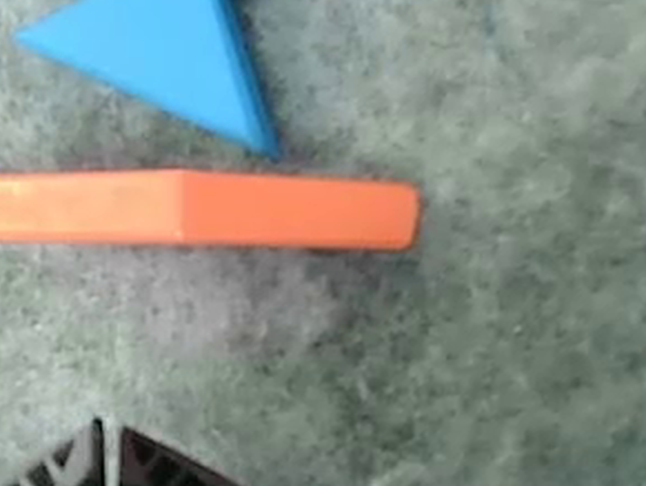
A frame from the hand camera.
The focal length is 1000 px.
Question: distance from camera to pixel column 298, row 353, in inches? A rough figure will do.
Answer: 6 in

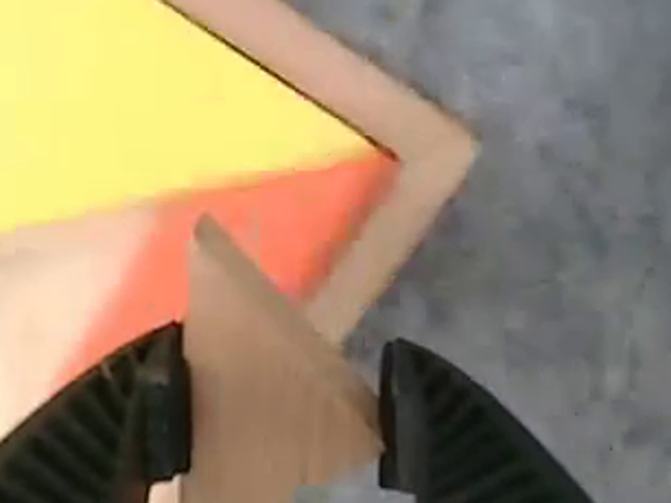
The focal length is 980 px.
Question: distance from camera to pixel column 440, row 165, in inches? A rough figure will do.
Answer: 6 in

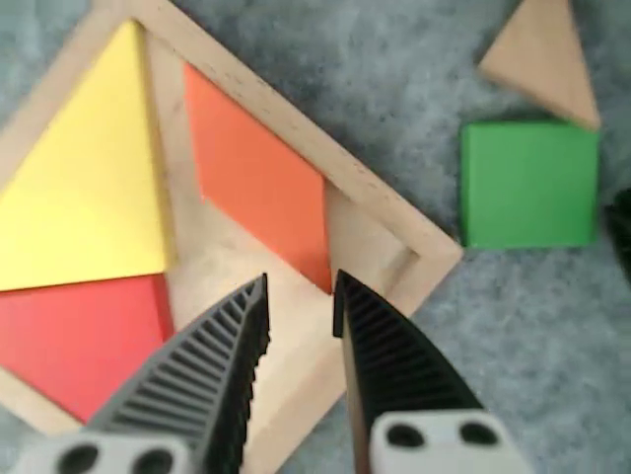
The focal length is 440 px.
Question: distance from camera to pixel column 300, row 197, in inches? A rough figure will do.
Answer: 4 in

